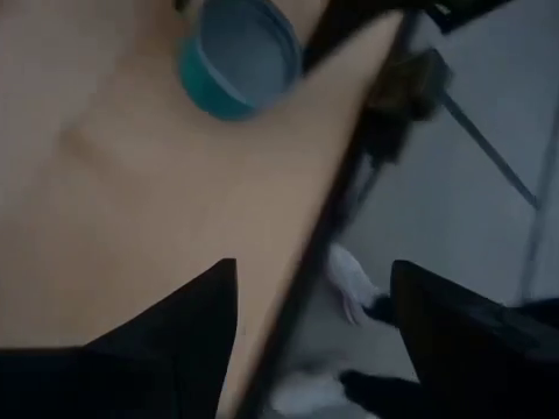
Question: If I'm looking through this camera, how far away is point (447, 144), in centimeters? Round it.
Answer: Depth: 159 cm.

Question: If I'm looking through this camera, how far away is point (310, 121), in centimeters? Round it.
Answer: Depth: 27 cm.

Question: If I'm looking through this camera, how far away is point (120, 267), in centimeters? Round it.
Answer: Depth: 19 cm.

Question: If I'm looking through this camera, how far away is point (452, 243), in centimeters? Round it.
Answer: Depth: 155 cm.

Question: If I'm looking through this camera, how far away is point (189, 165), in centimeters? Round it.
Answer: Depth: 22 cm.

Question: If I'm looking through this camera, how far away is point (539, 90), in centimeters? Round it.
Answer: Depth: 199 cm.

